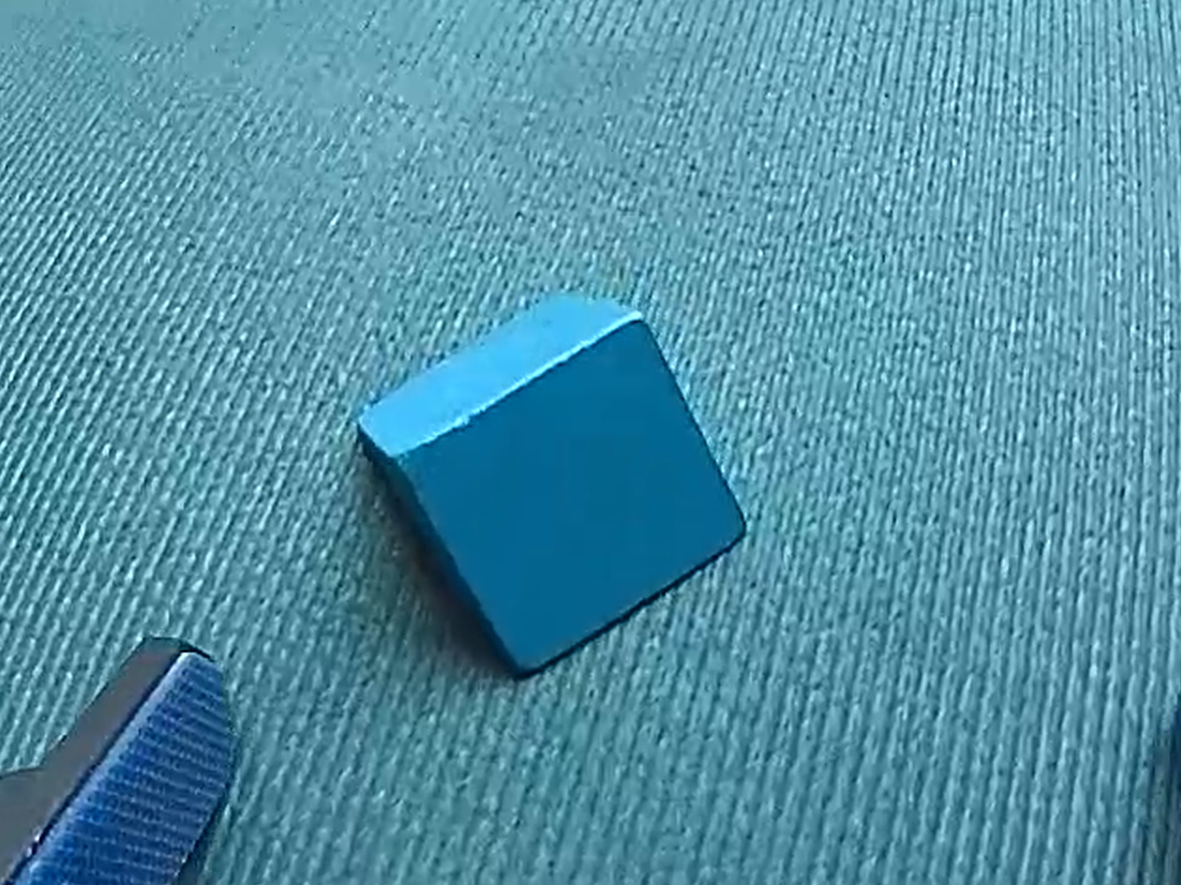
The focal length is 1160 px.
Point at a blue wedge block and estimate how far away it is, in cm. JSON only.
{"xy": [557, 479], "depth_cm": 11.4}
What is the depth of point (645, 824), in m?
0.11
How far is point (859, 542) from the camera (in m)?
0.12
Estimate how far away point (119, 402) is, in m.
0.13
